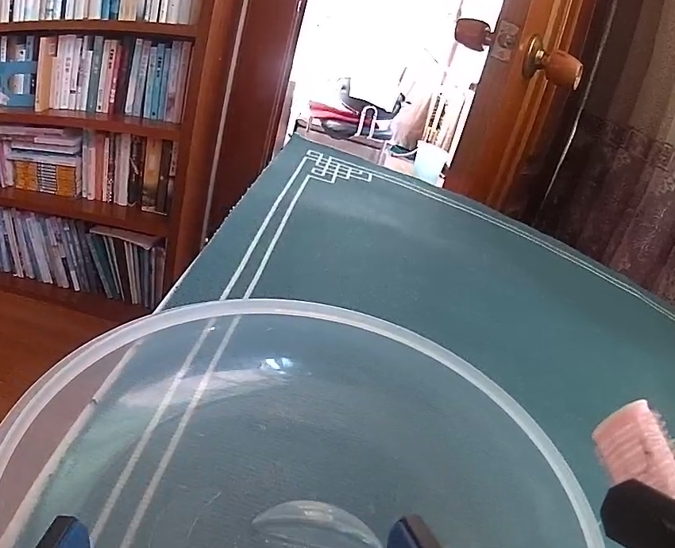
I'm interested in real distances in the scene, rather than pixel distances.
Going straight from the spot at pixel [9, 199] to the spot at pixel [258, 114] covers 0.681 metres.
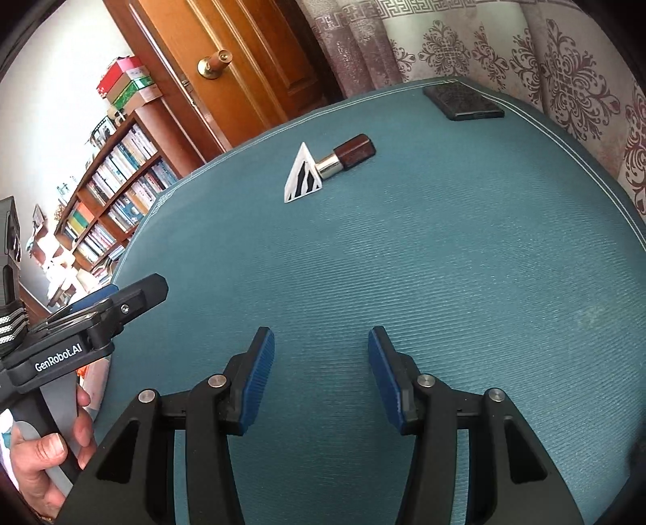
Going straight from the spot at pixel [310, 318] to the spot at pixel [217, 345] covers 0.067 metres.
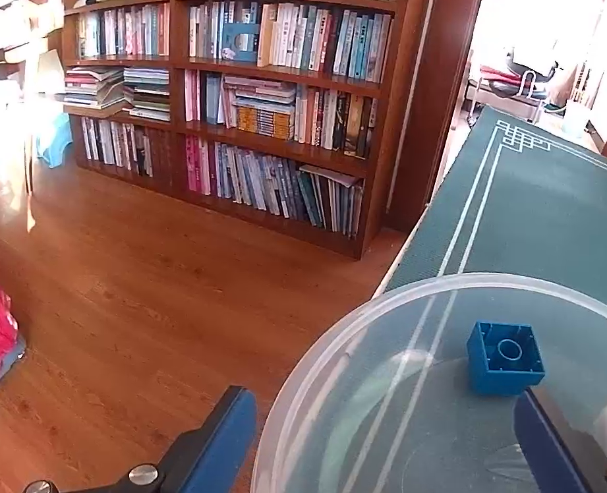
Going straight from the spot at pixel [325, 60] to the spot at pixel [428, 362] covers 1.078 metres.
